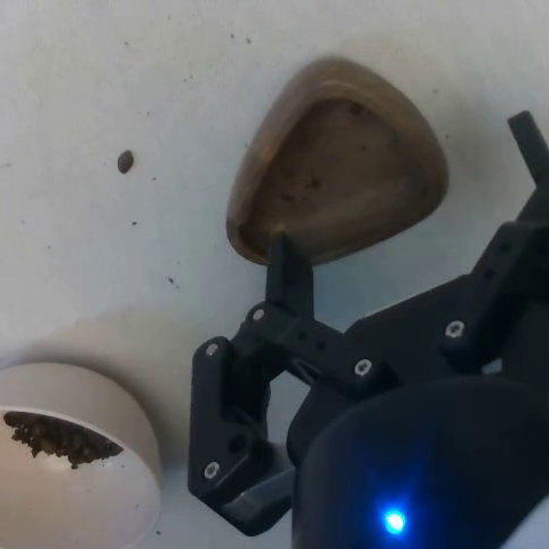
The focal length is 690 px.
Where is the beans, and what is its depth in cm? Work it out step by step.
Location: (57, 436)
Endpoints: (6, 425), (108, 457)
Size in pixels = √((108 − 6)² + (457 − 425)²) = 107 px
Real size ≈ 5.6 cm
Distance from the camera = focal length × real size ÷ size in pixels = 690 × 5.6 ÷ 107 = 36.1 cm
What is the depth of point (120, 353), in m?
0.36
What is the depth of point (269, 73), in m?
0.27
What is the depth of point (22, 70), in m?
0.27
